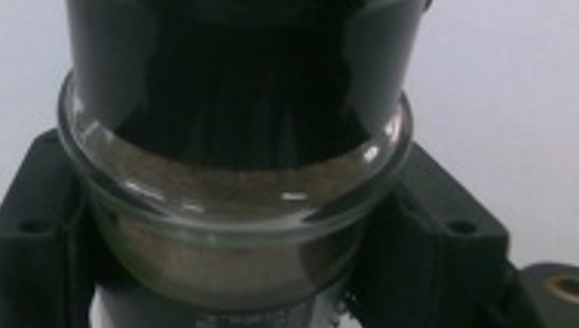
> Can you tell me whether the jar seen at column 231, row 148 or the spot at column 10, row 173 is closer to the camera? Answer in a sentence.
The nearer one is the jar seen at column 231, row 148.
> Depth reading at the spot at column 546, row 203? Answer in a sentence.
The camera is 20.4 cm from the spot at column 546, row 203.
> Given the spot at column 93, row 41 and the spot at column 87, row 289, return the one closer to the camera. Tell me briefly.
Should be the spot at column 93, row 41.
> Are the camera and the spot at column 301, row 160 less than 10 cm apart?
Yes.
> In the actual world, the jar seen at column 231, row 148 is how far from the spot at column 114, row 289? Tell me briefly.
Straight line: 2.8 cm.
